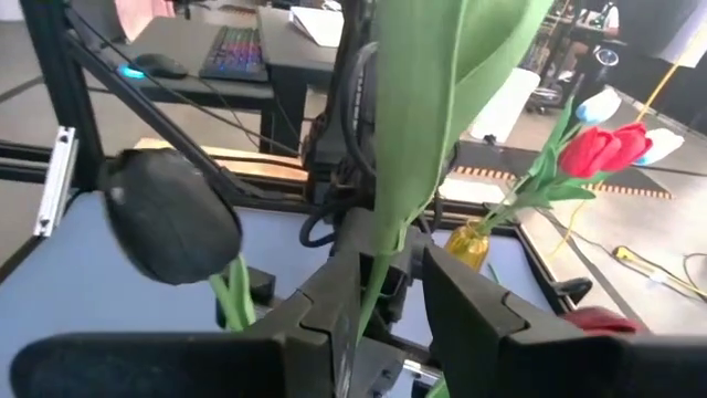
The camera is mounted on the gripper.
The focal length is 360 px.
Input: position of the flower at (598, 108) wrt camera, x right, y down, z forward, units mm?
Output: (294, -114, 434)
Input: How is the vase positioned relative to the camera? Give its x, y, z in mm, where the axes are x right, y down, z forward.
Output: (150, 59, 489)
